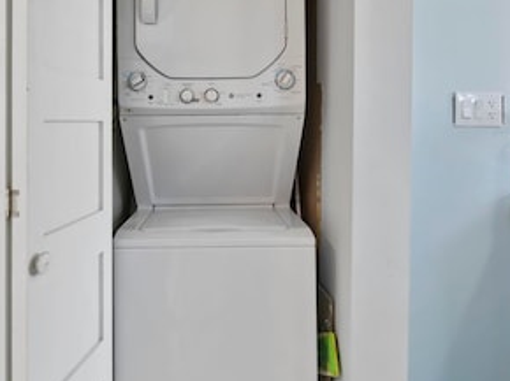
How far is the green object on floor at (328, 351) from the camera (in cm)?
182.0
